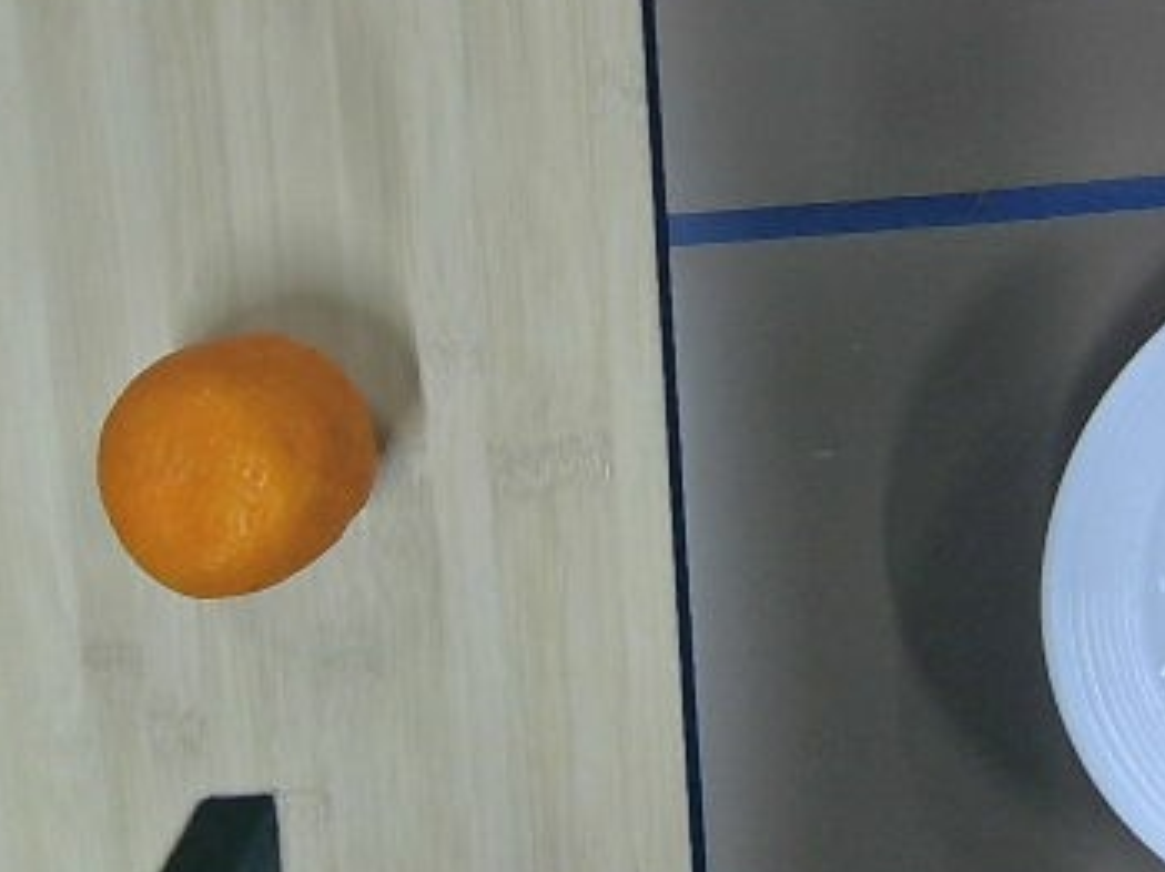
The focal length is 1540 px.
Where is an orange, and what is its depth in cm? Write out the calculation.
Location: (234, 447)
Edge pixels: (113, 524), (360, 400)
Size in the image = √((360 − 113)² + (524 − 400)²) = 276 px
Physical size ≈ 7.5 cm
Distance = focal length × physical size / size in the image = 1540 × 7.5 / 276 = 41.8 cm
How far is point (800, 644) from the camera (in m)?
0.50
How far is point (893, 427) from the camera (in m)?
0.49
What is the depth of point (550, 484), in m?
0.49
